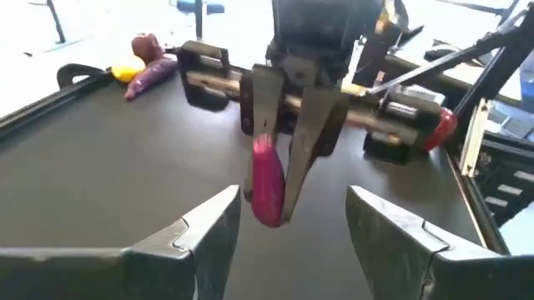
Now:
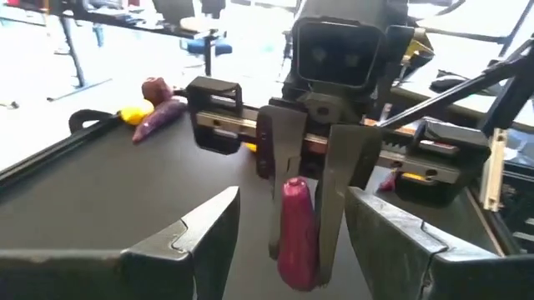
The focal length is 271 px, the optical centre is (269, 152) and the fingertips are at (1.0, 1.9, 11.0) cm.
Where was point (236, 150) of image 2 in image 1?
[224, 108]
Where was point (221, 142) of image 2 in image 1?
[210, 100]
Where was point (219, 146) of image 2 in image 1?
[208, 104]
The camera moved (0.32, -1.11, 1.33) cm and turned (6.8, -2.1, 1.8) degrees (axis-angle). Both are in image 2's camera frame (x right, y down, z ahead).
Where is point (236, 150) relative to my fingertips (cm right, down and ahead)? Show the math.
Same point in image 1: (224, 108)
Lens distortion: small
With the camera's turn undone = (224, 108) rotated by (-6.8, 2.1, -1.8) degrees = (234, 142)
Parallax in y = 142 − 150 = -8 px, too small to triangulate
Depth ≈ 19.4 cm
Right of the camera = (x − centre x) × depth / focal length = (236 − 269) × 19.4 / 271 = -2.4 cm
Down from the camera = (y − centre y) × depth / focal length = (150 − 152) × 19.4 / 271 = -0.1 cm
From the fingertips = (right, down, depth) − fingertips = (-2.4, -0.1, 19.4) − (1.0, 1.9, 11.0) = (-3.4, -2.0, 8.4) cm
Is that point where the fingertips would close? no
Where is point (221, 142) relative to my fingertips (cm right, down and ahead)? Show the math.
Same point in image 1: (210, 100)
Lens distortion: small
With the camera's turn undone = (210, 100) rotated by (-6.8, 2.1, -1.8) degrees = (220, 135)
Parallax in y = 135 − 142 = -7 px, too small to triangulate
Depth ≈ 19.2 cm
Right of the camera = (x − centre x) × depth / focal length = (221 − 269) × 19.2 / 271 = -3.4 cm
Down from the camera = (y − centre y) × depth / focal length = (142 − 152) × 19.2 / 271 = -0.7 cm
From the fingertips = (right, down, depth) − fingertips = (-3.4, -0.7, 19.2) − (1.0, 1.9, 11.0) = (-4.4, -2.6, 8.2) cm
Is that point where the fingertips would close? no
